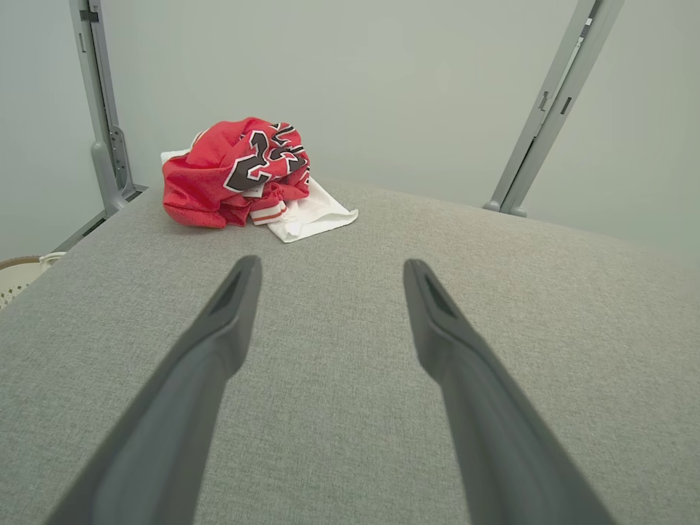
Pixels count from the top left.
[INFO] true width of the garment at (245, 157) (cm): 15.3
